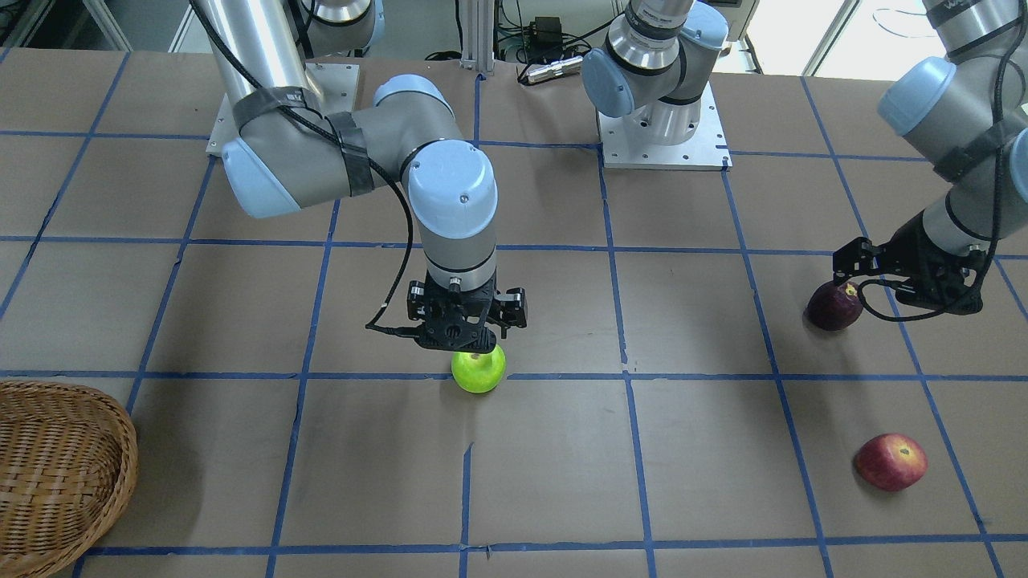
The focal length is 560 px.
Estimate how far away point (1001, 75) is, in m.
0.56
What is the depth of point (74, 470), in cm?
74.2
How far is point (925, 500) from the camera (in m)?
0.80
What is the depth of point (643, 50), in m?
0.85
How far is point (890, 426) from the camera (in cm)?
84.1
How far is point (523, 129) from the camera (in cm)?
111.5
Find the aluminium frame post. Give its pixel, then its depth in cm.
(477, 15), 108.8 cm
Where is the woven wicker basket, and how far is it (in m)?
(69, 454), 0.751 m
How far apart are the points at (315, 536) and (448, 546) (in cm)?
17.5
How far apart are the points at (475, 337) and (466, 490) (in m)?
0.29
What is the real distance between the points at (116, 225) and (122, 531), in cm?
51.3
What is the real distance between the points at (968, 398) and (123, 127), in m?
1.54
